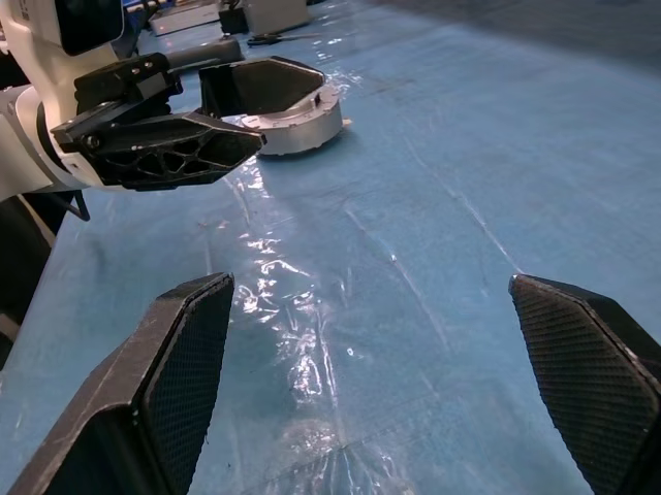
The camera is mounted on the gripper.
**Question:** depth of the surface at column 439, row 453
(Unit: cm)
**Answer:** About 15.4 cm from the camera.

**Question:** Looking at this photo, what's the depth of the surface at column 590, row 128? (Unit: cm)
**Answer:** Roughly 31.4 cm from the viewpoint.

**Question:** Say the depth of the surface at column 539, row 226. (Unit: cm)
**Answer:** It's roughly 23.9 cm from the lens.

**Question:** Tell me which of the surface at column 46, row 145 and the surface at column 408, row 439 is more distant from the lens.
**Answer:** the surface at column 46, row 145

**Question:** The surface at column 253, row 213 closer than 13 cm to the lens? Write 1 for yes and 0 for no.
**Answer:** 0

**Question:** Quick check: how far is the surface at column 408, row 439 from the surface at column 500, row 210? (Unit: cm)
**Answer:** My estimate is 15.9 cm.

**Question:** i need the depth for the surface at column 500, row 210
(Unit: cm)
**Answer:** It's roughly 25.7 cm from the lens.

